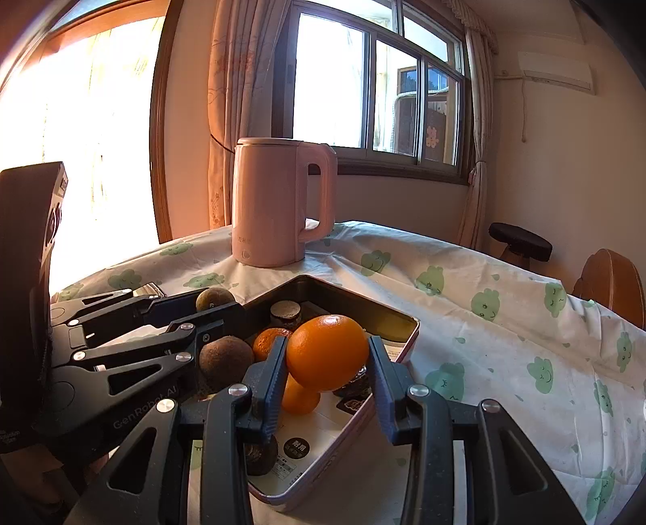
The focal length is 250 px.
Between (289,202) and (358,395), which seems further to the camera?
(289,202)

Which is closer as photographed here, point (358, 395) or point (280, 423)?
point (280, 423)

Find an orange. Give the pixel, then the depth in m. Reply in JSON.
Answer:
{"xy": [328, 358], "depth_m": 0.099}

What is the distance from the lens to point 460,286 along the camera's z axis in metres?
0.324

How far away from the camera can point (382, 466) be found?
136 mm

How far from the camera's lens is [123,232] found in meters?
0.806

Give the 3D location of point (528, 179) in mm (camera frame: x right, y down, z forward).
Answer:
(1867, -905, 1571)

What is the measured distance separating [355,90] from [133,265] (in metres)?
1.457

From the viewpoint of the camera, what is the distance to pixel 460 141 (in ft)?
5.619

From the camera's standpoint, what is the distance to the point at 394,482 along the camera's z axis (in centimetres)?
12.3

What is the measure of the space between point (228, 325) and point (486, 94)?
2.509m

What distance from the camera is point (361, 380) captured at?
0.593 ft

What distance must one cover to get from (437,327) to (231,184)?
90.4 centimetres

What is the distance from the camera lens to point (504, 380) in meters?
0.197

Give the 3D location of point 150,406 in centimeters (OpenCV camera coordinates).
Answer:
(-6.6, 4.9, 6.7)

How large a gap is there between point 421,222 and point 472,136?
40.30 inches

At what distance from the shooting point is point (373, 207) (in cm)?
145.4

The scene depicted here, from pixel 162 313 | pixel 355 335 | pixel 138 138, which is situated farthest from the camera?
pixel 138 138
